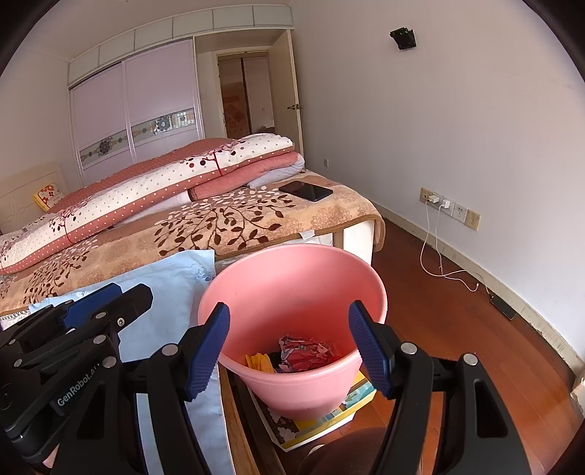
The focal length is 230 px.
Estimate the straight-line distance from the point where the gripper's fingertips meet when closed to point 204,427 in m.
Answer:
0.15

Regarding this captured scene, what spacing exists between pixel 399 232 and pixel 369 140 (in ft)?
2.37

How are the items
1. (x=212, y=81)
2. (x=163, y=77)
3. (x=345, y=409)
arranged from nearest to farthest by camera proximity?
(x=345, y=409), (x=163, y=77), (x=212, y=81)

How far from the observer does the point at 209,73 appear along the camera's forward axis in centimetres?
222.1

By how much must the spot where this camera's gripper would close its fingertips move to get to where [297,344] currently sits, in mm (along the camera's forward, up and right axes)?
(265, -142, 12)

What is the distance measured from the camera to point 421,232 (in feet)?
4.04

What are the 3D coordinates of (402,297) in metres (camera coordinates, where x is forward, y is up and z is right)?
(0.882, -0.215, 0.485)

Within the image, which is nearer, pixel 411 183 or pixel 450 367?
pixel 450 367

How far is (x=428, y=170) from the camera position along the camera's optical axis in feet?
3.48

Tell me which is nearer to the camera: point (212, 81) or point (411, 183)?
point (411, 183)

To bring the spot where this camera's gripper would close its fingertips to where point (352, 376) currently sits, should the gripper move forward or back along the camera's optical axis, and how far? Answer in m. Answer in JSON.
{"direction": "forward", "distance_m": 0.104}

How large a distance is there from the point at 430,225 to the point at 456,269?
1.041 feet

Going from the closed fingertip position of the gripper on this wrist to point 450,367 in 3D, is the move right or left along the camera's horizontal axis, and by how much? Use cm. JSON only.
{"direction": "right", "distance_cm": 6.5}

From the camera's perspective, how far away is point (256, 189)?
682mm

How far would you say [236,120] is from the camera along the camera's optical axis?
3.04m

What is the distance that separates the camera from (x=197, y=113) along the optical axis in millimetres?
2059

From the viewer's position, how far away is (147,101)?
5.796 ft

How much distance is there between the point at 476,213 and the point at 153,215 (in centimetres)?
136.0

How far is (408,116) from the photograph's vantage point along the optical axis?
1039 mm

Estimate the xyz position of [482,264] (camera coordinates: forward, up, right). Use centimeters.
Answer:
(83.9, -8.4, 97.7)

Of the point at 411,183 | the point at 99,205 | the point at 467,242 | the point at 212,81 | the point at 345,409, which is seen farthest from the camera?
the point at 212,81

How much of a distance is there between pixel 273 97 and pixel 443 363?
3.59m

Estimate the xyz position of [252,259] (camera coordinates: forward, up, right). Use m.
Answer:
(0.338, -0.016, -0.058)

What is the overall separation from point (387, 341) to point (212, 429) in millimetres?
179

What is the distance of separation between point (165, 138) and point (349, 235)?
8.237 ft

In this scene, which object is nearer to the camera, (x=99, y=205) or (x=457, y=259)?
(x=99, y=205)

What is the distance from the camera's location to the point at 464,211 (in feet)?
2.91
